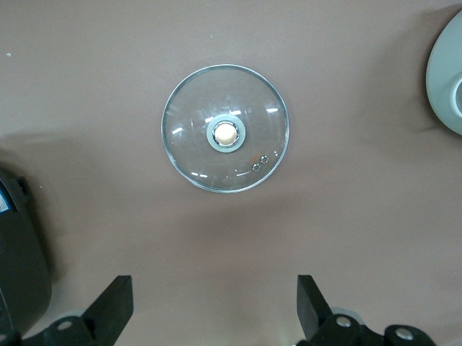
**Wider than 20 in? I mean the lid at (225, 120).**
No.

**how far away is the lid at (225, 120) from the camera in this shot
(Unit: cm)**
About 51.1 cm.

